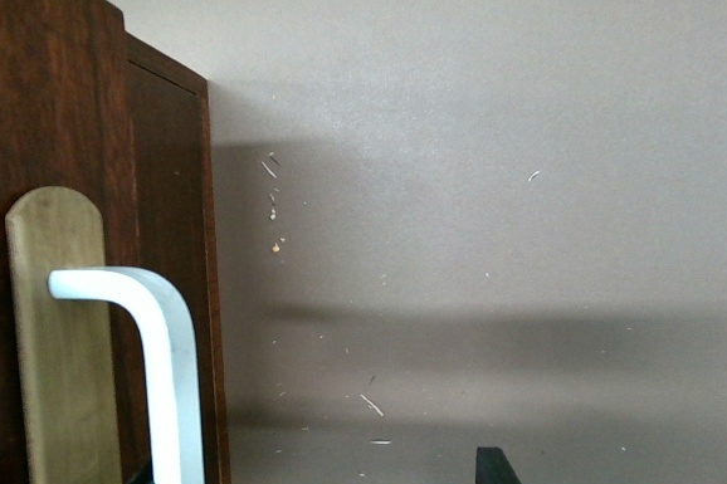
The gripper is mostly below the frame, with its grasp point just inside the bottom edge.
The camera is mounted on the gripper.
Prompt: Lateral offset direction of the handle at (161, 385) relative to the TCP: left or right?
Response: My answer: left.

